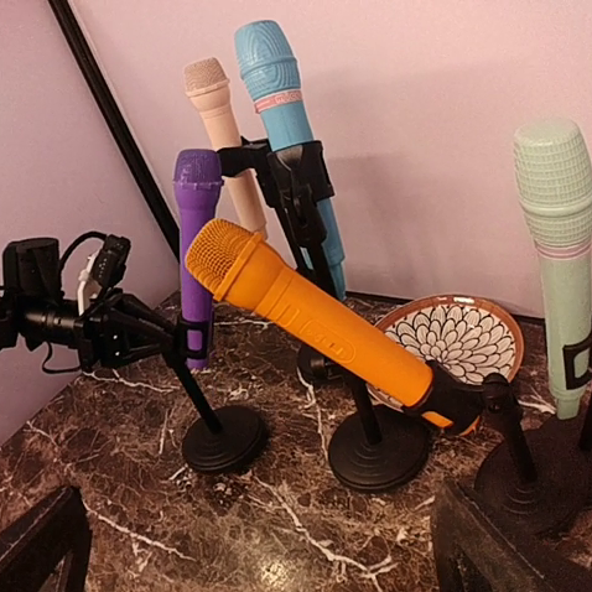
Looking at this frame, should the TCP go left to align with the stand located at [534, 479]? Return a boolean. false
What is the distance that the fingertips are from the microphone located at [556, 182]? I need it in metres. No need to be exact. roughly 0.19 m
How far must you still advance to be level with the stand located at [534, 479]? I need it in metres. No need to be exact. roughly 0.14 m
